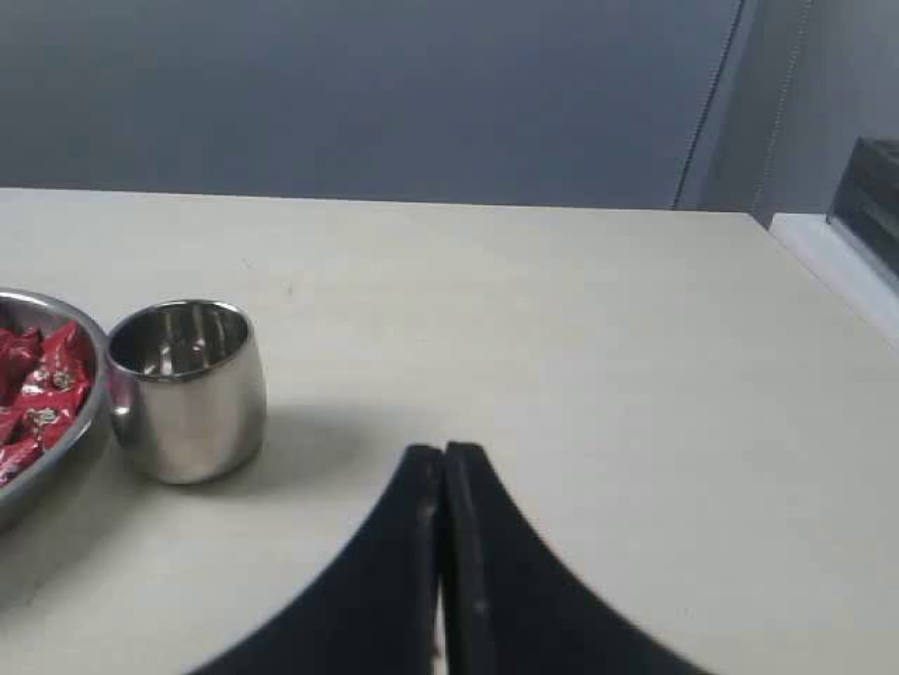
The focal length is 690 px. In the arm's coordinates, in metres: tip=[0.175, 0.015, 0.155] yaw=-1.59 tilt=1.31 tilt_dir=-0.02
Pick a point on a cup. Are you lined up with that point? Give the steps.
Cup: pixel (186, 395)
Going straight down, the gripper lands: below the picture
Gap right in the picture ≈ -0.113 m
Gap up in the picture ≈ 0.157 m
Picture right, in the arm's axes = (cos(yaw), sin(yaw)) = (cos(-1.59), sin(-1.59)) = (-0.019, -1.000)
Picture up, in the arm's axes = (-sin(yaw), cos(yaw)) = (1.000, -0.019)
Move = gap right * picture right + gap up * picture up = -0.113 * (-0.019, -1.000) + 0.157 * (1.000, -0.019) = (0.159, 0.110) m
Goal = tip + move = (0.175, 0.015) + (0.159, 0.110) = (0.334, 0.125) m
Distance to move = sqrt(0.159^2 + 0.110^2) = 0.193 m
Lined up (within 0.02 m)? 0.193 >= 0.02, so no
